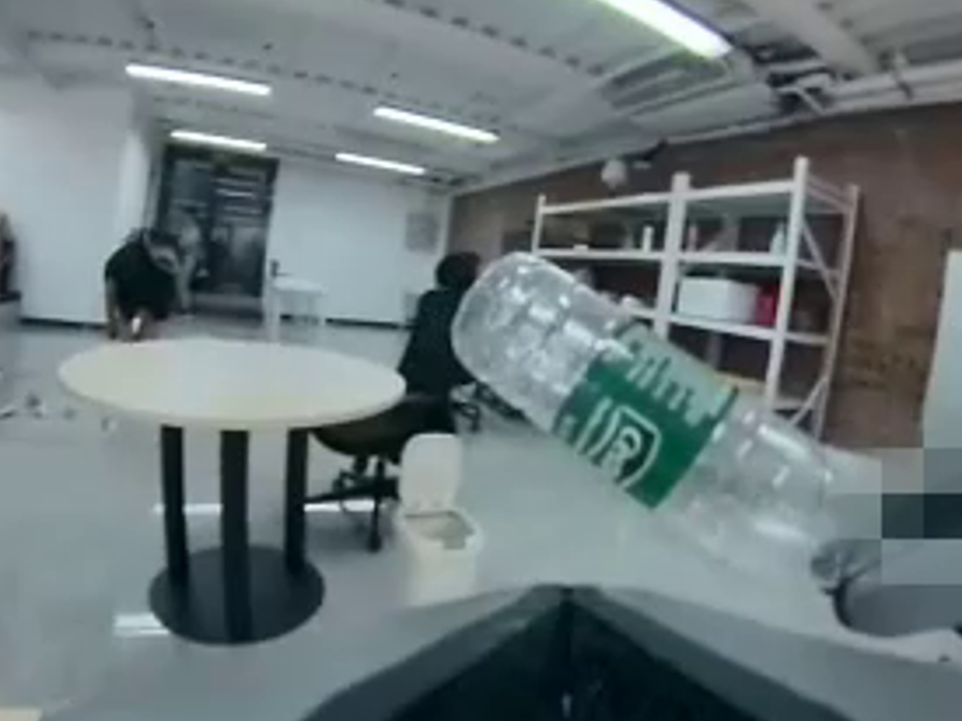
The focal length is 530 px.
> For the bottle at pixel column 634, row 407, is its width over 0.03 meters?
yes
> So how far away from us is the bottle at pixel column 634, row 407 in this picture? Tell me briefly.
Around 0.181 meters.
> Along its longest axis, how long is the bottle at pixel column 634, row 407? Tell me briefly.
About 0.162 meters, I think.
